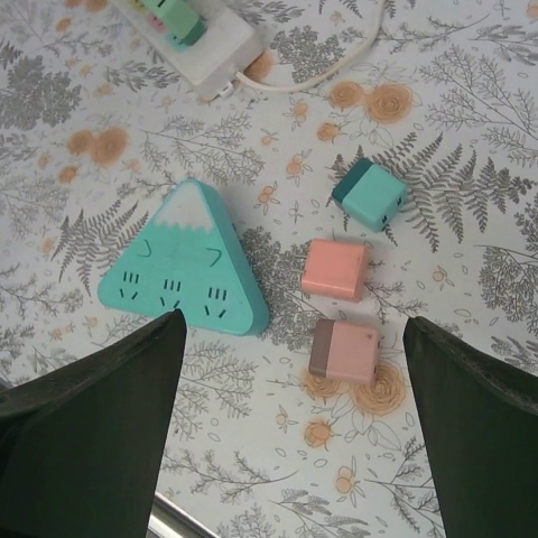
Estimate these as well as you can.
The teal triangular socket stays where it is. Does the pink square block near (335, 268) need to be moved left or right to reach it?
Left.
The location of the long white power strip near (228, 45): how do I move the teal triangular socket near (186, 263) there, using the camera's left/right, up/down and forward/back?
2.2cm to the right, 20.9cm up, 6.7cm forward.
is the pink square block near (335, 268) down or up from the long white power strip in the frame
Down.
